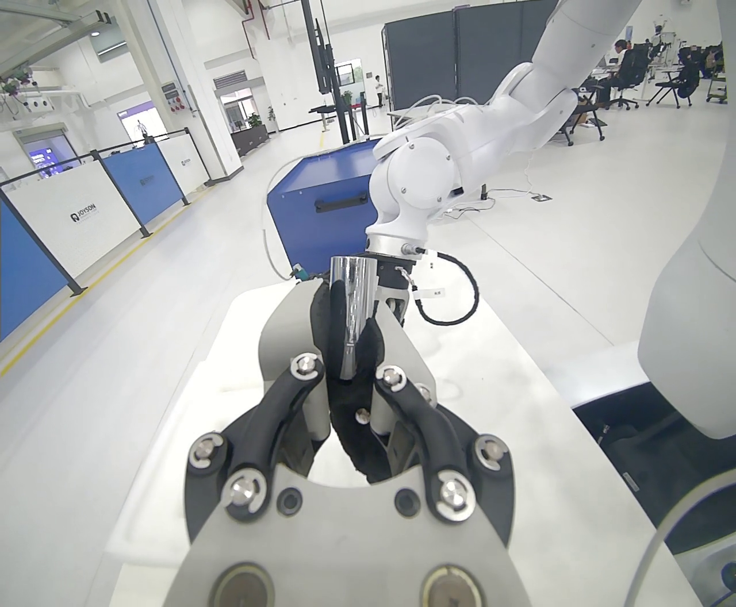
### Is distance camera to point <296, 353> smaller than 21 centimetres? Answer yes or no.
Yes

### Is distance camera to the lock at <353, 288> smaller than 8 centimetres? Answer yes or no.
No

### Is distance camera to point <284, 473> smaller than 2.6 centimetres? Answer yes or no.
No

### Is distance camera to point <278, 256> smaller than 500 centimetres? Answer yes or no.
Yes

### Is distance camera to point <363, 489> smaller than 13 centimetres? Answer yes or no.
Yes

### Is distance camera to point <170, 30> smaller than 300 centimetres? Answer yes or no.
No

